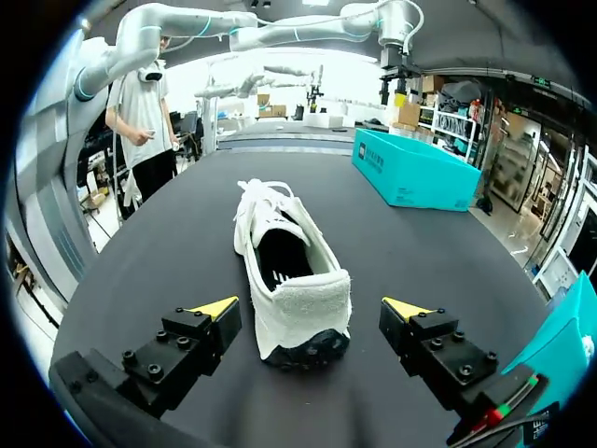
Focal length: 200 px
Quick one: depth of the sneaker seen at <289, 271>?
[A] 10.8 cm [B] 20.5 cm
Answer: B
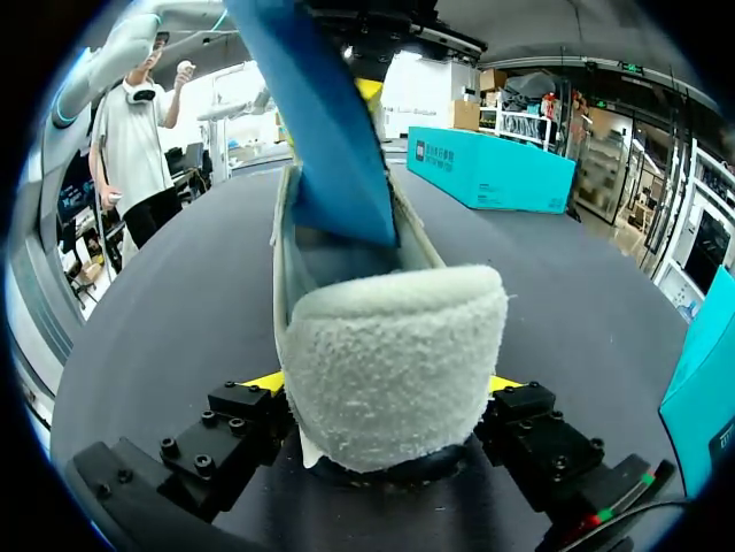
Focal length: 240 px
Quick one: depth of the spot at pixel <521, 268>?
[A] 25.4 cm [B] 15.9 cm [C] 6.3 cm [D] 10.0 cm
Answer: A
